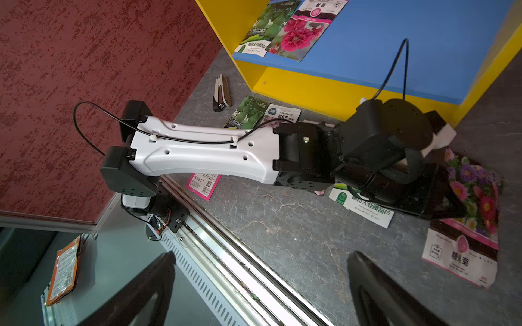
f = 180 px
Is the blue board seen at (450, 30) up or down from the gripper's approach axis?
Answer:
up
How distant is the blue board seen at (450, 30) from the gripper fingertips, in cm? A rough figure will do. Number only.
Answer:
43
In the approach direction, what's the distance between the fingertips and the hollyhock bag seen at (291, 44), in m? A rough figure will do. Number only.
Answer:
0.42
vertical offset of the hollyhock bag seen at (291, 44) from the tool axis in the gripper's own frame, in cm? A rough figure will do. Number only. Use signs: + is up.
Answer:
12
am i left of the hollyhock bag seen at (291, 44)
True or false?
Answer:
true
